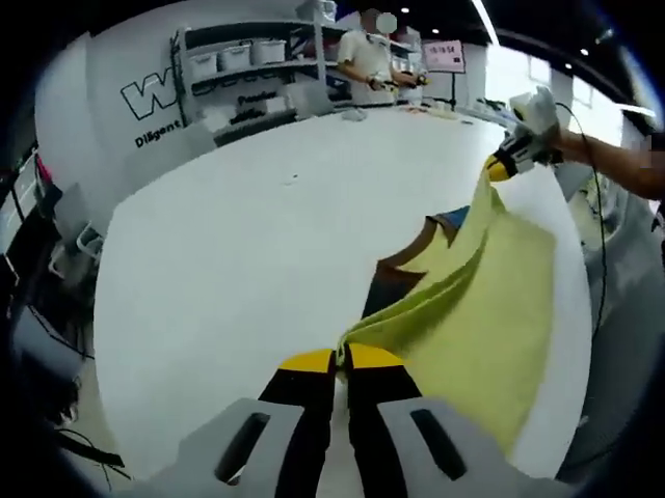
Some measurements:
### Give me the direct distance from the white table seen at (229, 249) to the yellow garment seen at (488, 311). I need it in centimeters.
31.2

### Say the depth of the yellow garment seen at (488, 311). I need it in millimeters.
167

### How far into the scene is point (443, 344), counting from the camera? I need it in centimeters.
15.0

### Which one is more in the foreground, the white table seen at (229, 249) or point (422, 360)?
point (422, 360)

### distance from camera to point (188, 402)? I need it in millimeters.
124

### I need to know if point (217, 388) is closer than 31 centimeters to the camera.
Yes.

